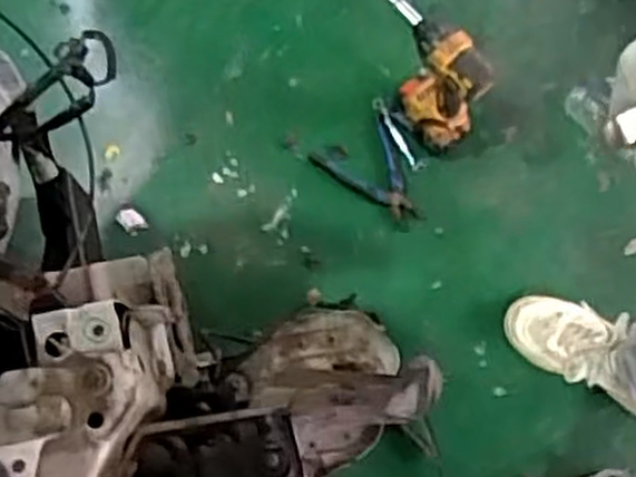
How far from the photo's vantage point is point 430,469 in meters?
1.286

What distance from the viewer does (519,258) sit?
139.7cm

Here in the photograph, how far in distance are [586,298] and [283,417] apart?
2.962 feet

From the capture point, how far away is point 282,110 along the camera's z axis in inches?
58.41

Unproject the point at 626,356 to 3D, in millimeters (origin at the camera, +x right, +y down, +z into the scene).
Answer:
(416, 158, 1196)

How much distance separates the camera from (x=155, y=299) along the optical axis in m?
0.790

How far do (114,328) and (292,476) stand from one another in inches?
6.44

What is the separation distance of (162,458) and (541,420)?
828mm

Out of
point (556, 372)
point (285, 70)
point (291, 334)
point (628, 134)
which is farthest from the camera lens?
point (285, 70)

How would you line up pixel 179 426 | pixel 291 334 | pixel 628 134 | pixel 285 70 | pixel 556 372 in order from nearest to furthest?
pixel 179 426 < pixel 628 134 < pixel 291 334 < pixel 556 372 < pixel 285 70

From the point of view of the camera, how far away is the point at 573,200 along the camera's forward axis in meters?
1.417

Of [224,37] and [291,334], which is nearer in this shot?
[291,334]

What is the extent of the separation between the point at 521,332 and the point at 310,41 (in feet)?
1.978

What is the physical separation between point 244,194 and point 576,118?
54.5 cm

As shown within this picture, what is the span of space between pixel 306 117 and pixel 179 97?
212mm

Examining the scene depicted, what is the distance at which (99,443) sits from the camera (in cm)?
50.1

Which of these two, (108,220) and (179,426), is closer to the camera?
(179,426)

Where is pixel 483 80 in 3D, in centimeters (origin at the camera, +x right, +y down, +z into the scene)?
(22.4, -21.2, 120.7)

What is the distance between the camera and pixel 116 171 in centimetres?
145.3

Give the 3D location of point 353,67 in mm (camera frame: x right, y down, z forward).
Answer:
(60, -287, 1507)

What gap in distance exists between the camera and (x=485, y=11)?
1.597 meters

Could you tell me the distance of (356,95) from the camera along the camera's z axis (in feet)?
4.880
